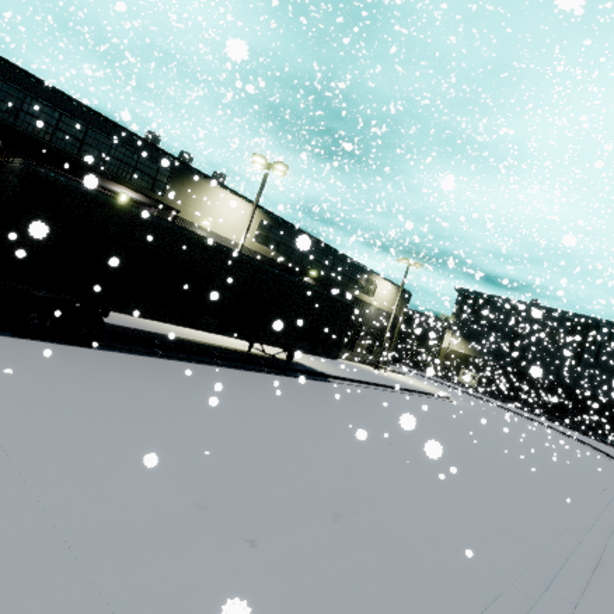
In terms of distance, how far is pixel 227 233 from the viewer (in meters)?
26.1

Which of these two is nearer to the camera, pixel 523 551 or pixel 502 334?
pixel 523 551

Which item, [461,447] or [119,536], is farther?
[461,447]

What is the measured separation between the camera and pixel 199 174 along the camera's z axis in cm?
2353

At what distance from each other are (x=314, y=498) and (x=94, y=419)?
12.1 feet

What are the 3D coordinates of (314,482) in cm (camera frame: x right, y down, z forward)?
(10, 294, 802)

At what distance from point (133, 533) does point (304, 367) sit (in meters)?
16.9

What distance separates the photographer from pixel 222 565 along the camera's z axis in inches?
188

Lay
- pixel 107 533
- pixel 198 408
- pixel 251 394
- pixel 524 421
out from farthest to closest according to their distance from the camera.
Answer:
pixel 524 421 > pixel 251 394 > pixel 198 408 > pixel 107 533

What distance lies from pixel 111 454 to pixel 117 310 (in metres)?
6.50

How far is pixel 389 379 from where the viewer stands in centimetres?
3204

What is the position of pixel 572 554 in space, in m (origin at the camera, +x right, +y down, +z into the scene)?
(4.44, 4.10, 8.29)

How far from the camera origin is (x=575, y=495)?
15373 mm

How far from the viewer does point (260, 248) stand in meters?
28.4

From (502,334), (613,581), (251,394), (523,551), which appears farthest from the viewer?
(502,334)

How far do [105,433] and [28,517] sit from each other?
99.3 inches

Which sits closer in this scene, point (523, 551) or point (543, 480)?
point (523, 551)

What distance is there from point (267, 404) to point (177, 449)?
5.40m

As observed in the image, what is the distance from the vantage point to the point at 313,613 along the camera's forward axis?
461cm

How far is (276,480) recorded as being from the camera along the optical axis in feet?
24.7

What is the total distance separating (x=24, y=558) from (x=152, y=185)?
20480mm

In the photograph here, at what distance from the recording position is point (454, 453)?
15163mm

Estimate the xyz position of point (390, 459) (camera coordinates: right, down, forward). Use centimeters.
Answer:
(199, 362, 1149)
